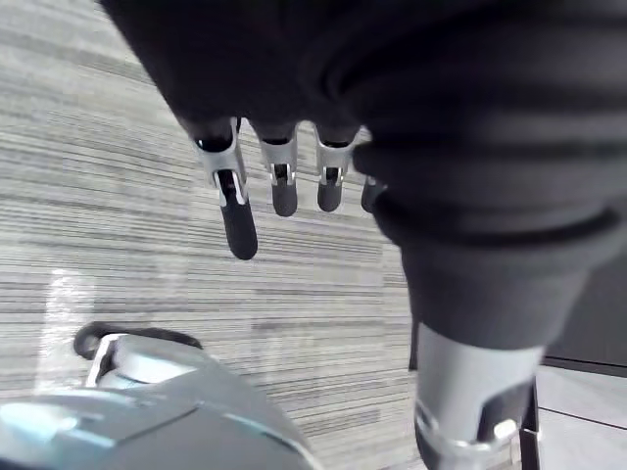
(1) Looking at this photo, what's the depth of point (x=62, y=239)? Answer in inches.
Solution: around 18.3 in
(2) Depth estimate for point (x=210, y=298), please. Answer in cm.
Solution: around 55.2 cm
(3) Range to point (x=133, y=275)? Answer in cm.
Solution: around 50.2 cm
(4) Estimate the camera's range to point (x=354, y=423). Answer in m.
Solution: around 0.671 m
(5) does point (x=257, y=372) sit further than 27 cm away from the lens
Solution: yes
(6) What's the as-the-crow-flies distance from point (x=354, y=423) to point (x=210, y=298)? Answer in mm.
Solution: around 427 mm
